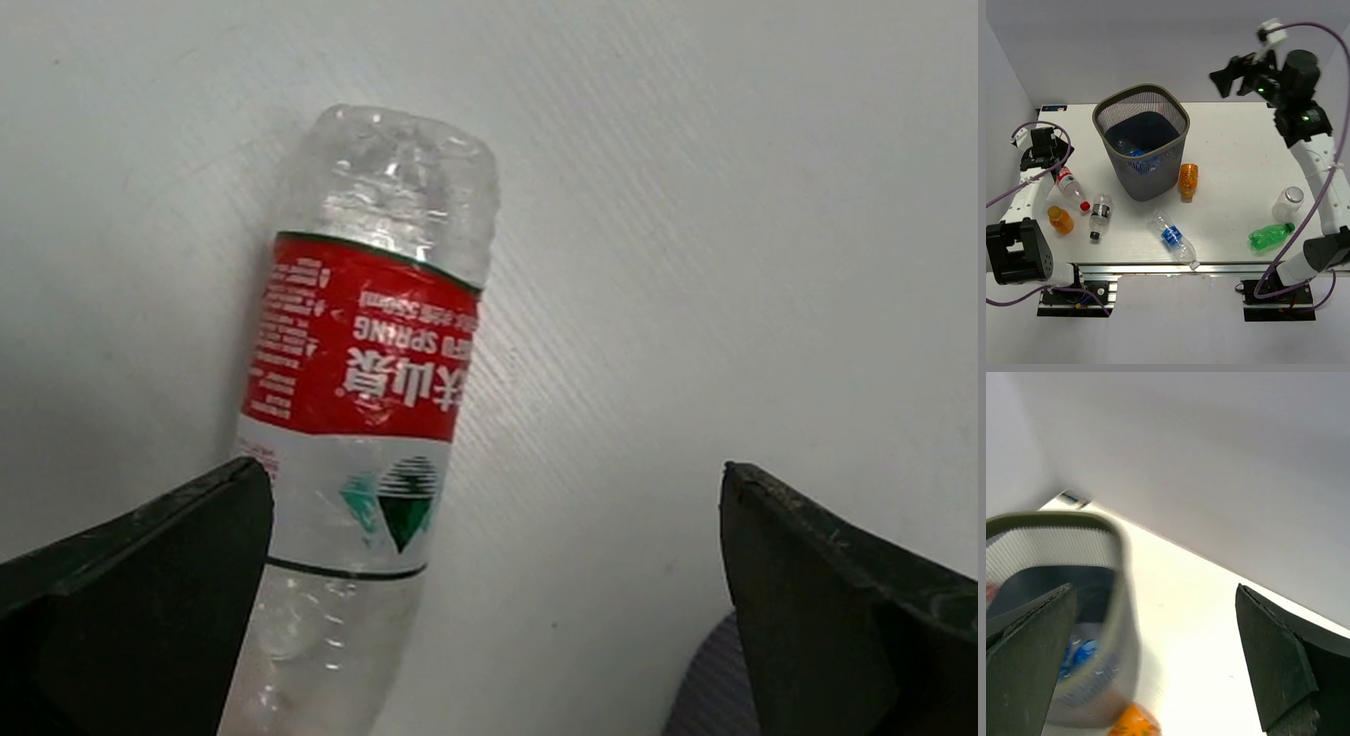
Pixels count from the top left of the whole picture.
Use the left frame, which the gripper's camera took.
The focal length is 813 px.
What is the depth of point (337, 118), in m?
0.22
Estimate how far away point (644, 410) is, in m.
0.32
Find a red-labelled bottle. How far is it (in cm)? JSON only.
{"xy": [361, 464], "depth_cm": 21.5}
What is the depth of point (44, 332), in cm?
24.1
